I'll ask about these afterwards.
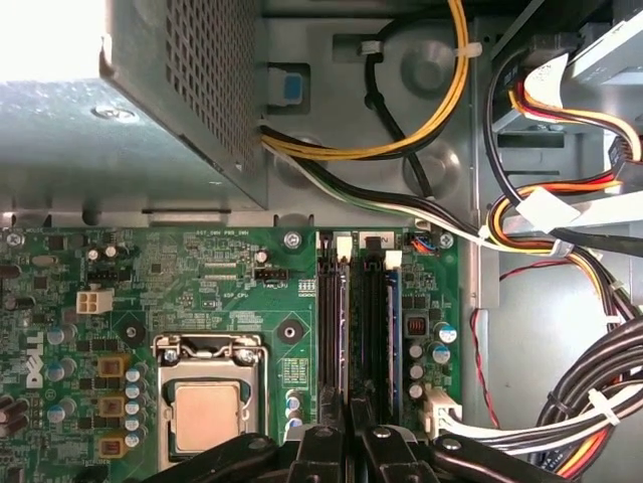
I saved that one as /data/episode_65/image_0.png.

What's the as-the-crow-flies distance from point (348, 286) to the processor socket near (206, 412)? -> 3.5 inches
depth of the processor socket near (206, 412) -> 7.1 inches
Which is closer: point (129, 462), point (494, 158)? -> point (494, 158)
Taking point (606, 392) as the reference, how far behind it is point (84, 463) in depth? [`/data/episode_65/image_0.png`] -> 1.9 inches
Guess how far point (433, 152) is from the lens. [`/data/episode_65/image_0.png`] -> 7.9 inches
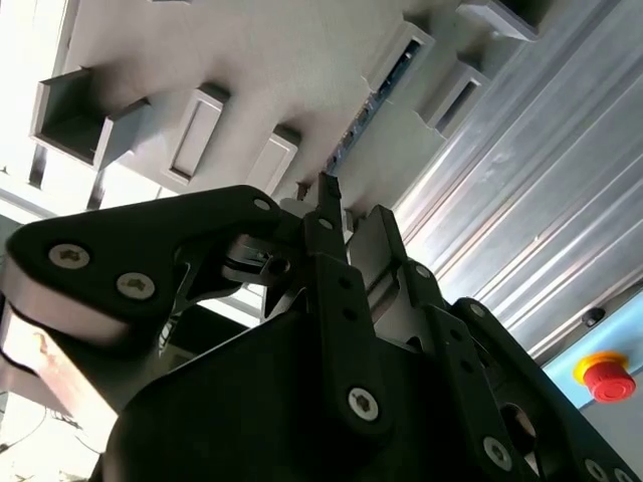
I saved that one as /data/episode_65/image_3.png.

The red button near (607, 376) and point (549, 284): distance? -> 2.8 inches
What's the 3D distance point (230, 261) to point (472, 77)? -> 6.1 inches
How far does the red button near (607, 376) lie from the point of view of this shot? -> 10.7 inches
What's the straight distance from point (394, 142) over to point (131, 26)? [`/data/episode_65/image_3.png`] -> 6.2 inches
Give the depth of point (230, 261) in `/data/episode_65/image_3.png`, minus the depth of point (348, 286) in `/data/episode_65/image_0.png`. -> -2.3 inches
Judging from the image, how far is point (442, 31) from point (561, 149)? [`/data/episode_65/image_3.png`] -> 4.1 inches
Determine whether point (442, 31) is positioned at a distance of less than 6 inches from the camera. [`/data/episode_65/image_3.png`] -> no
